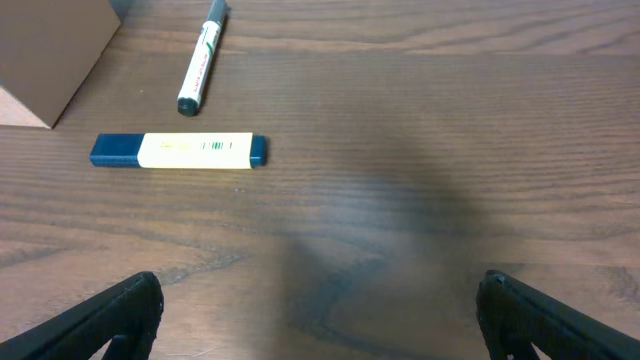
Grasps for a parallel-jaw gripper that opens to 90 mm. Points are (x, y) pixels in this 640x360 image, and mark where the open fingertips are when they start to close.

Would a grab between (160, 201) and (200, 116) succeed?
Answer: Yes

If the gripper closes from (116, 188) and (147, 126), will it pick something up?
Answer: Yes

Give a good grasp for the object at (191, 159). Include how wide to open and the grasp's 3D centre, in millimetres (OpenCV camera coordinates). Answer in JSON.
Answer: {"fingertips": [[175, 182], [189, 130]], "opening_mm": 44, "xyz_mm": [-94, -16, 226]}

